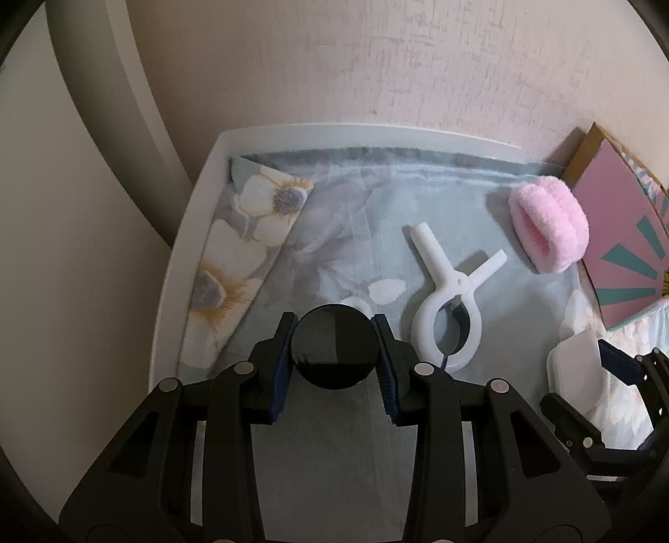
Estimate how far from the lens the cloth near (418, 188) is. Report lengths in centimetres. That's 18 centimetres.
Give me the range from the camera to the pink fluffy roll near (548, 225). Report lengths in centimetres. The pink fluffy roll near (548, 225) sits about 13 centimetres away.
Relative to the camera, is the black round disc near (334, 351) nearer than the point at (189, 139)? Yes
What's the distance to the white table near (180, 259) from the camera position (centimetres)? Approximately 13 centimetres.
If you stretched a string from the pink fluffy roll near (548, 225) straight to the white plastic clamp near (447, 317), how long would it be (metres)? It comes to 0.10 metres.
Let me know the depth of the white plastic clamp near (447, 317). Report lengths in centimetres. The camera is 13 centimetres from the white plastic clamp near (447, 317).
